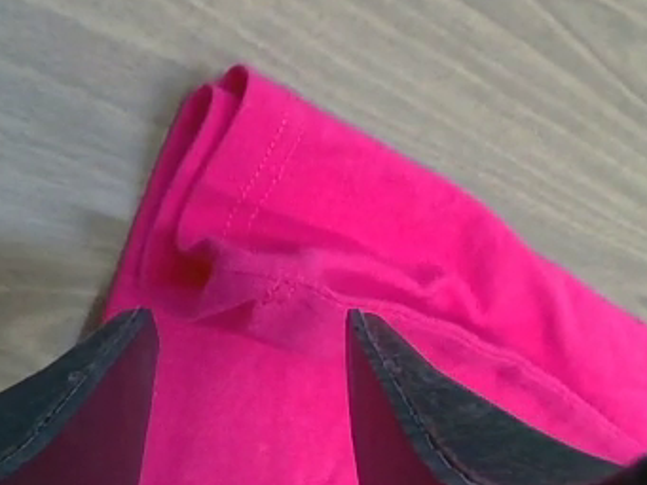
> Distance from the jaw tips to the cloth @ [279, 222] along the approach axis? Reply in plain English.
To be level with the cloth, the gripper must still advance 5.3 cm.
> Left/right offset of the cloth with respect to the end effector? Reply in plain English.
Laterally, the cloth lies away from the gripper tips by 0.6 cm right.
